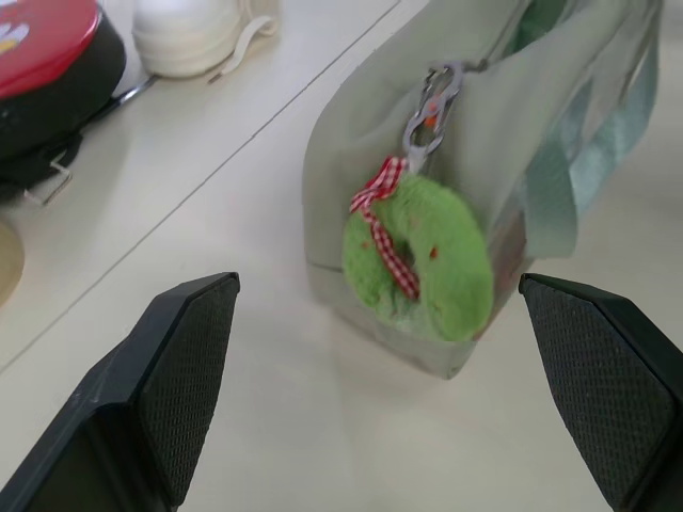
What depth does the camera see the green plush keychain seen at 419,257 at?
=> I'd say 12.8 centimetres.
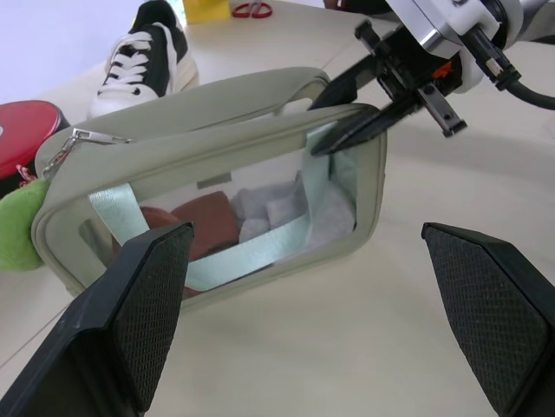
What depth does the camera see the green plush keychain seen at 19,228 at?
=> I'd say 21.3 centimetres.
